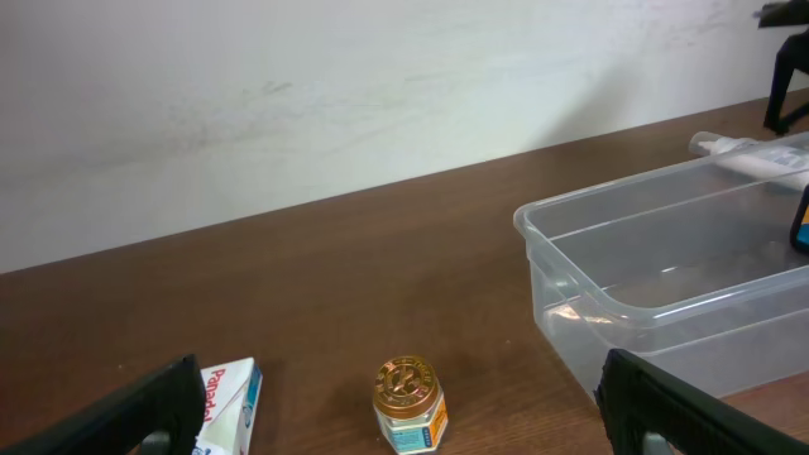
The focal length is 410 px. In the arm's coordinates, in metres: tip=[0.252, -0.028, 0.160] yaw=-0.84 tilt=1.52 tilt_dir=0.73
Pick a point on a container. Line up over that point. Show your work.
Container: pixel (408, 393)
Spot straight below the gripper: below the picture
Error right in the picture ≈ -0.017 m
Error up in the picture ≈ 0.093 m
Picture right, in the arm's axes = (cos(yaw), sin(yaw)) = (cos(-0.84), sin(-0.84)) = (0.667, -0.745)
Picture up, in the arm's axes = (-sin(yaw), cos(yaw)) = (0.745, 0.667)
Move = error right × picture right + error up × picture up = -0.017 × (0.667, -0.745) + 0.093 × (0.745, 0.667) = (0.058, 0.075) m
Target = tip + move = (0.252, -0.028) + (0.058, 0.075) = (0.310, 0.047) m
Distance to move = √(0.058² + 0.075²) = 0.095 m
Lined up before the move (within 0.02 m)? 0.095 ≥ 0.02, so no
